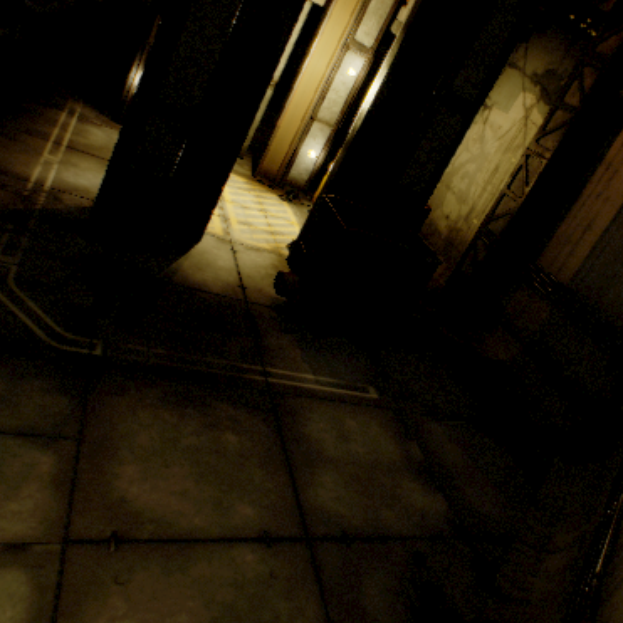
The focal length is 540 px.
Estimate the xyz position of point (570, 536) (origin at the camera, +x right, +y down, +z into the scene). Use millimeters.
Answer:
(2347, 1996, 4788)

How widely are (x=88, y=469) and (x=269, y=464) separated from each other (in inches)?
49.9

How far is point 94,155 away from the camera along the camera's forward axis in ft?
26.2

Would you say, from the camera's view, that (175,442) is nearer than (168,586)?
No

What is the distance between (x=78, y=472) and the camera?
376 cm

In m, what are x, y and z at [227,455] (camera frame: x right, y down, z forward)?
(-0.58, 1.04, 4.35)

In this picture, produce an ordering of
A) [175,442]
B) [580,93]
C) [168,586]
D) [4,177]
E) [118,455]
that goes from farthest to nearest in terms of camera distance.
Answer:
[580,93] → [4,177] → [175,442] → [118,455] → [168,586]

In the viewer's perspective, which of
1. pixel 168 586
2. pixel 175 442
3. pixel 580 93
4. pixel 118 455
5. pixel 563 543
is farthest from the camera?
pixel 580 93

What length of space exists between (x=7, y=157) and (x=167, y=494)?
16.4ft

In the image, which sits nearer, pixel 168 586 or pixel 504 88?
pixel 168 586

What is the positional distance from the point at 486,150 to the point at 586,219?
9.62 feet

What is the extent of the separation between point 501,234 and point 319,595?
578cm

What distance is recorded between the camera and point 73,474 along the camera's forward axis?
374 cm

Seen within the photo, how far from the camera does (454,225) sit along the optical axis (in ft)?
32.0

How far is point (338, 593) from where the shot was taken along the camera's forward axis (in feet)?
12.3

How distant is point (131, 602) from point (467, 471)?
3311 mm

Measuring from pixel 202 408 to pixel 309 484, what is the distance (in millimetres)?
1052

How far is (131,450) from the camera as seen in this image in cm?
405

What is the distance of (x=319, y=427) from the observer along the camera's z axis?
506 cm

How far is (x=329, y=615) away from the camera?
11.8 feet

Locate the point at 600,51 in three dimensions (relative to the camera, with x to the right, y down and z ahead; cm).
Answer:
(411, -371, 672)

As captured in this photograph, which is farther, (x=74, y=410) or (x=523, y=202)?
(x=523, y=202)

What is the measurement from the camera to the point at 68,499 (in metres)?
3.59
